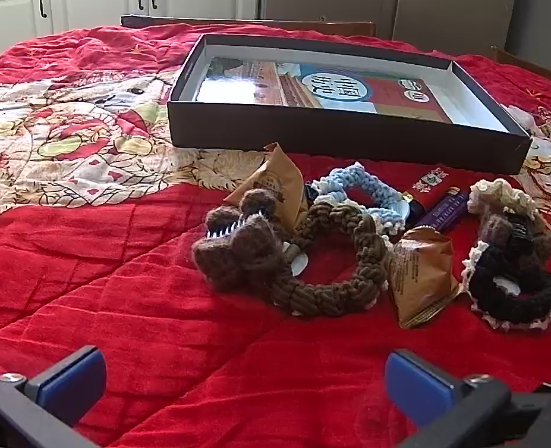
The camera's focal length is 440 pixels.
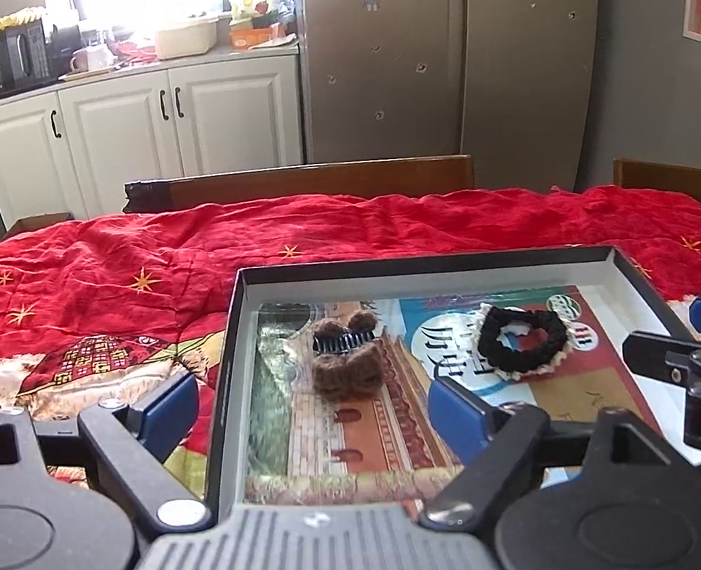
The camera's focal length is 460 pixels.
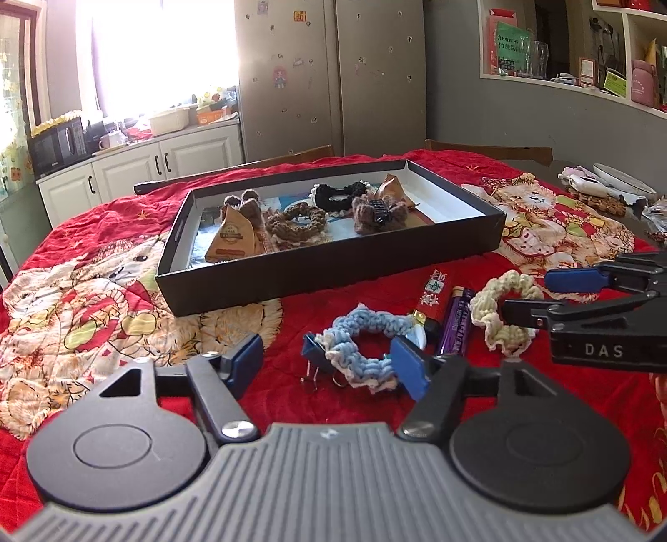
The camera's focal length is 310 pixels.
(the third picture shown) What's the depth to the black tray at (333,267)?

It's about 9.5 inches away.

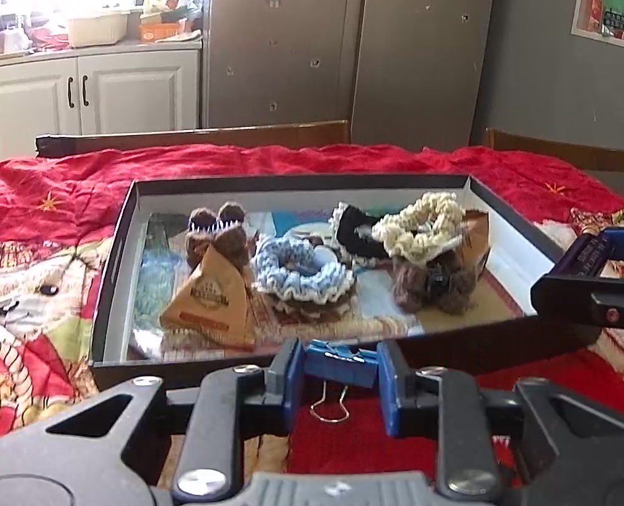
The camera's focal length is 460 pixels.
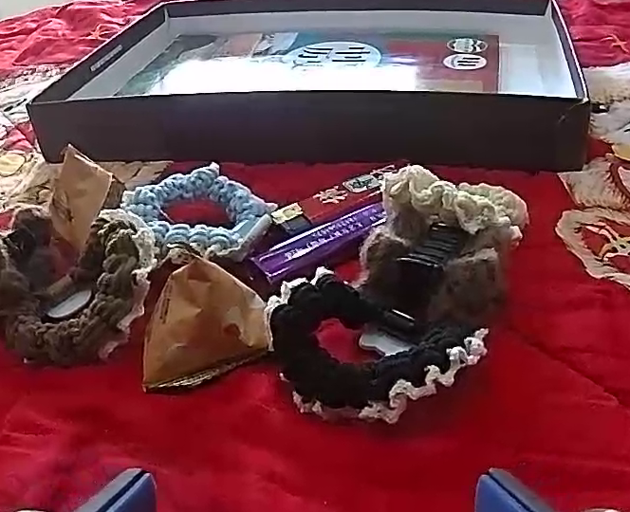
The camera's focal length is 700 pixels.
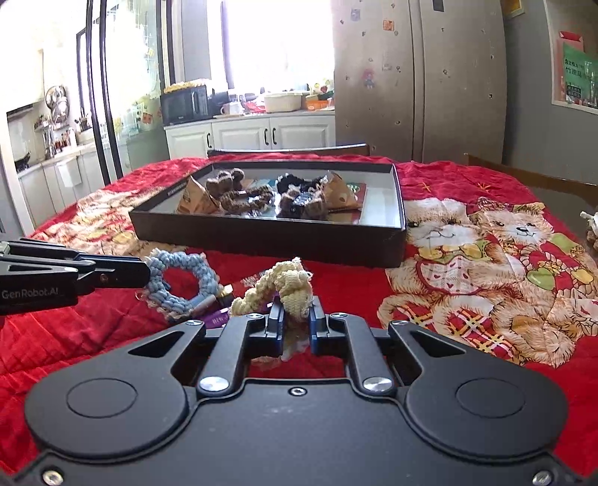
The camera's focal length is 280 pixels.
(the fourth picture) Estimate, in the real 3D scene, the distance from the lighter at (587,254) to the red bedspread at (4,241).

Best guess: 16.5 inches.

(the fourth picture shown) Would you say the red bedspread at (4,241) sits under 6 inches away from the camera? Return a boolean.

false

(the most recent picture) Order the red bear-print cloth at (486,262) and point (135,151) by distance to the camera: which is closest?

Closer: the red bear-print cloth at (486,262)

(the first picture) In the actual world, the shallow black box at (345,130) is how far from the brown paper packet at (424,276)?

Somewhere around 6.3 inches.

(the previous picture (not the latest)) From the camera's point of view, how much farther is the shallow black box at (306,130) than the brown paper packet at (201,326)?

Depth difference is 5.1 inches.

